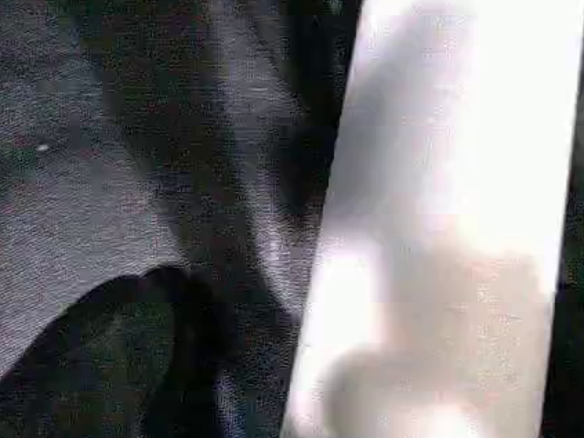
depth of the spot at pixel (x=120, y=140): 4.2 in
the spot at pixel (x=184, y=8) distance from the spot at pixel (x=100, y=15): 0.7 in
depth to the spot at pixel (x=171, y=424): 4.0 in
